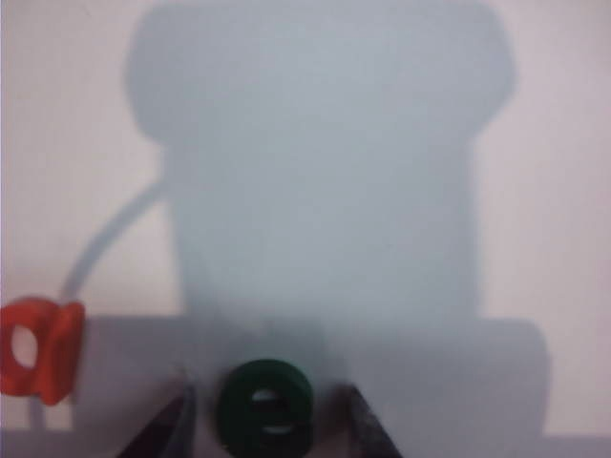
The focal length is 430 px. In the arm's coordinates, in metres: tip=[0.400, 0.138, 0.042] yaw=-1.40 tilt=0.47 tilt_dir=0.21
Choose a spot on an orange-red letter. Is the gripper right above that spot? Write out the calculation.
Orange-red letter: at (38, 348)
Going straight down, the gripper lands at: (270, 395)
Offset right in the image ~ -0.051 m
Offset up in the image ~ 0.010 m
Image right, in the arm's axes = (cos(yaw), sin(yaw)) = (cos(-1.40), sin(-1.40)) = (0.170, -0.985)
Image up, in the arm's axes = (-sin(yaw), cos(yaw)) = (0.985, 0.170)
Move = offset right * image right + offset up * image up = -0.051 * (0.170, -0.985) + 0.010 * (0.985, 0.170) = (0.001, 0.052) m
Goal = tip + move = (0.400, 0.138) + (0.001, 0.052) = (0.401, 0.190) m
Length of the move = sqrt(0.001**2 + 0.052**2) = 0.052 m
Lined up (within 0.02 m)? 0.052 >= 0.02, so no
